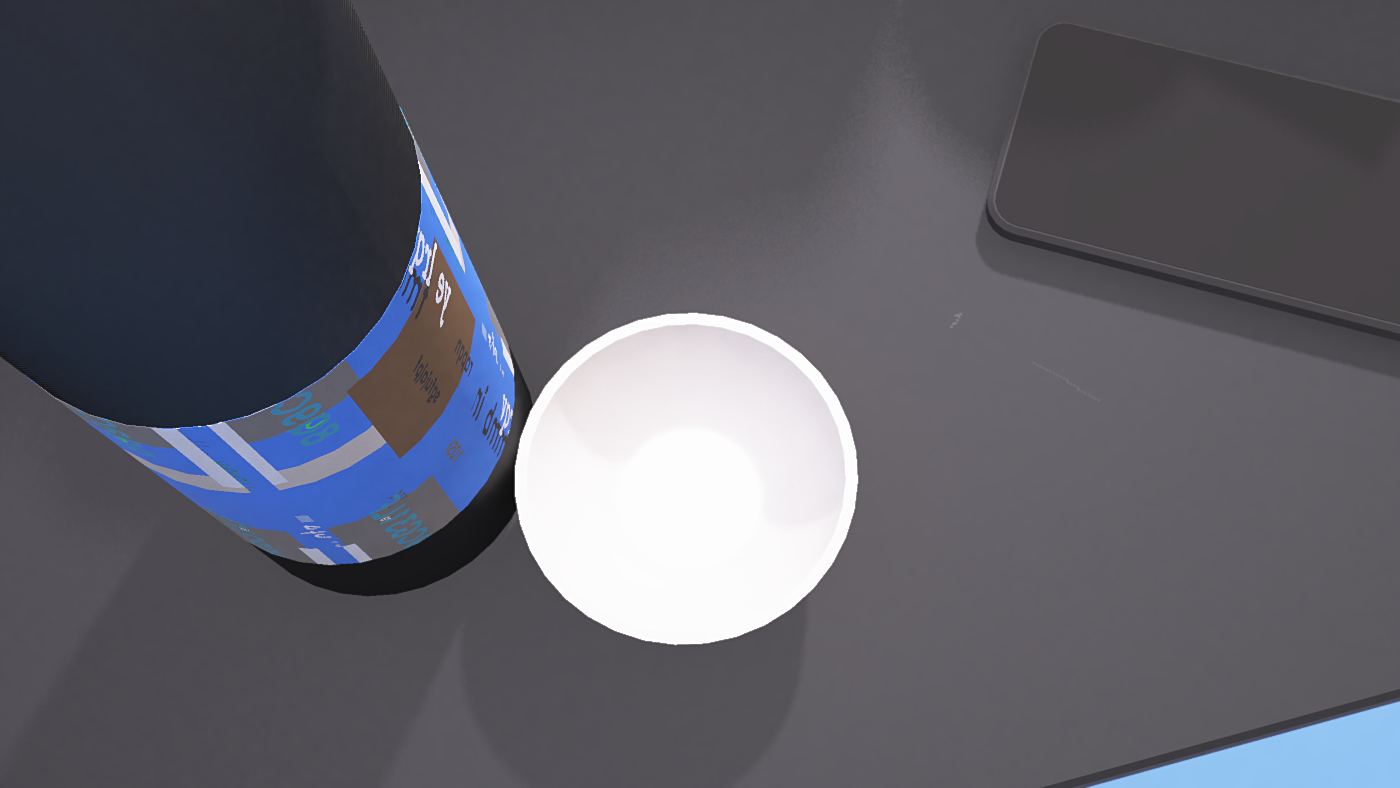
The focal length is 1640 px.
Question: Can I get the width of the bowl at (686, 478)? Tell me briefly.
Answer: Width-wise, the bowl at (686, 478) comes in at 0.089 meters.

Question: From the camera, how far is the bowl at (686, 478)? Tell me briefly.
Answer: The z-distance from the camera to the bowl at (686, 478) is 0.452 meters.

